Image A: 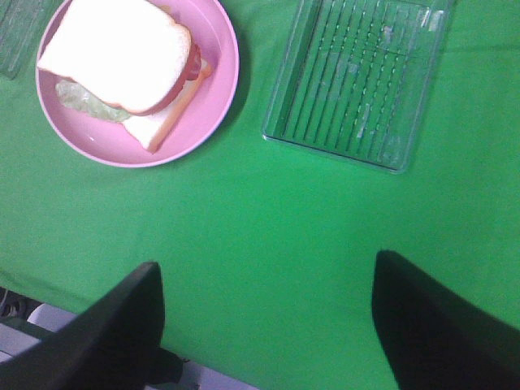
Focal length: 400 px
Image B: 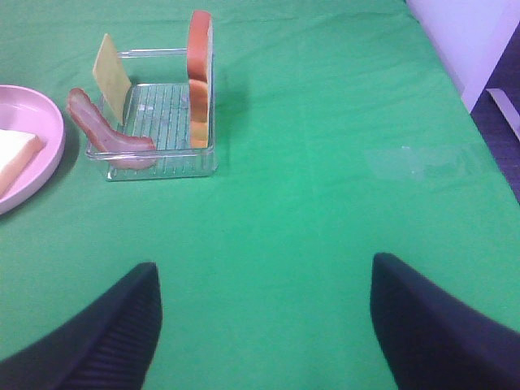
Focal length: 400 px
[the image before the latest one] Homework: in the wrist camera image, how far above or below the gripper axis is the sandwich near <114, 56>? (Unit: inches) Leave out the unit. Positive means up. 1.7
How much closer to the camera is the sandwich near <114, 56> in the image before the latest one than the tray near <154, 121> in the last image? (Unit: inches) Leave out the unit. 4.7
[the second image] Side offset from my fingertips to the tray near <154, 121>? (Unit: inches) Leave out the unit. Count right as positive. -5.0
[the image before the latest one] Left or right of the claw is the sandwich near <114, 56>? left
